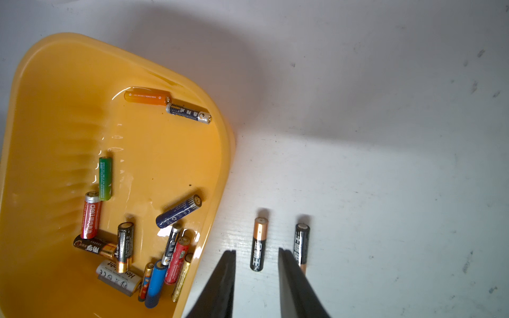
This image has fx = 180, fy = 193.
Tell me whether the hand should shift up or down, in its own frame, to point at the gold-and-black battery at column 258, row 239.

down

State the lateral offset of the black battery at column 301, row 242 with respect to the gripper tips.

44 millimetres right

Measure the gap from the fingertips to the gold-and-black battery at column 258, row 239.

79 millimetres

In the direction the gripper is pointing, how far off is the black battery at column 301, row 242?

54 millimetres

